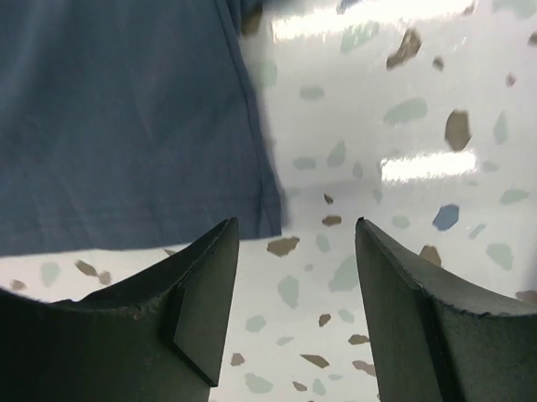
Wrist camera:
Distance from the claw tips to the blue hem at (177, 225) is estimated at 9.0 centimetres.
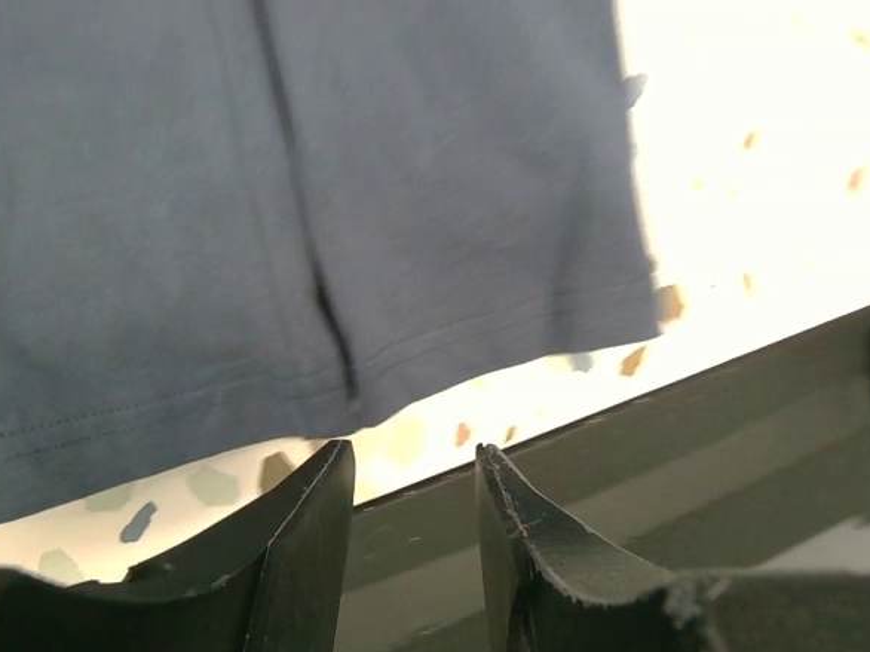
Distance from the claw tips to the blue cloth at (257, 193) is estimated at 9.9 centimetres.
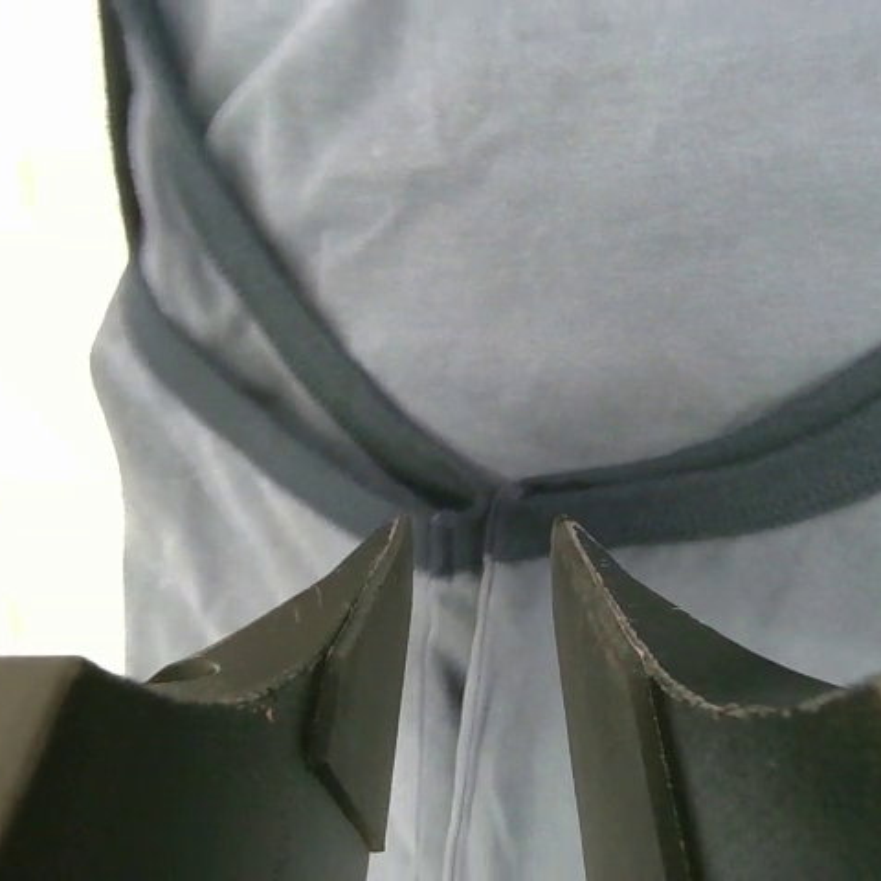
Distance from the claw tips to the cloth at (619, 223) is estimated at 7.7 centimetres.
